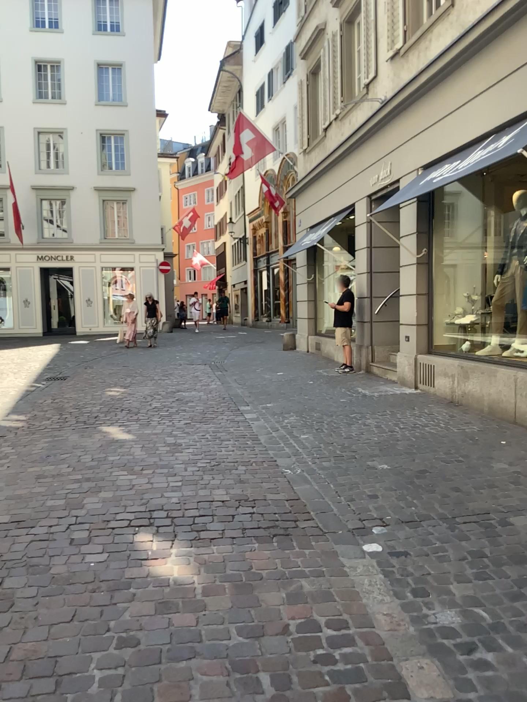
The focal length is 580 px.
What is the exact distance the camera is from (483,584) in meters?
2.67

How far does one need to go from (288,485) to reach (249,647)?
196 centimetres

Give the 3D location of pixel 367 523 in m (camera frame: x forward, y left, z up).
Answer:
(3.41, -0.60, -1.02)

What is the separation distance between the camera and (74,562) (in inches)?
114

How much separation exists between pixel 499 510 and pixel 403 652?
1.64 meters

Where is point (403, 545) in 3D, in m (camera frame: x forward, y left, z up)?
(3.10, -0.74, -1.04)

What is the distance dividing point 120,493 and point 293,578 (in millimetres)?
1585

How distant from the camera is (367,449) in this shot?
4.96 m

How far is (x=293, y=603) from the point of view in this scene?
2.50 meters

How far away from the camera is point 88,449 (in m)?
4.89

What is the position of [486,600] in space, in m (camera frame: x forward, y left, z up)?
(2.53, -0.96, -1.09)

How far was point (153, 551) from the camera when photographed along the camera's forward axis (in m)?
3.00

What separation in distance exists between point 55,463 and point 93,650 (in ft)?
8.37

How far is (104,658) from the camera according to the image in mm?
2117

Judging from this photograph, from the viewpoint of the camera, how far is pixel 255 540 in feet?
10.4

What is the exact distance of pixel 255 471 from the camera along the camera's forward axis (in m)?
4.44
